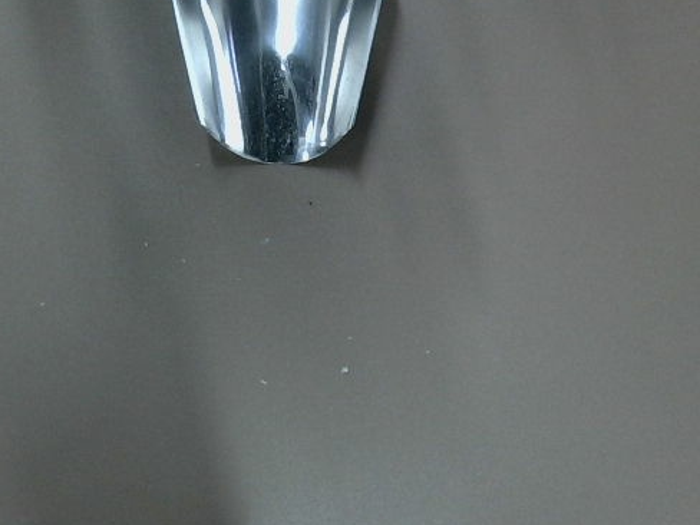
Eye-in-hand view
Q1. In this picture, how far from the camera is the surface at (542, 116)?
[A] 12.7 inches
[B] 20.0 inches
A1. A

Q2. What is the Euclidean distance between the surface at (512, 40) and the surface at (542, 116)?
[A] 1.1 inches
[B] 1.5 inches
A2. B

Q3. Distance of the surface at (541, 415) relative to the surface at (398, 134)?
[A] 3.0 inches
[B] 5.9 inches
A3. B

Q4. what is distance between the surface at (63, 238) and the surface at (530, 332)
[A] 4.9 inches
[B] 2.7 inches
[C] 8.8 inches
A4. C

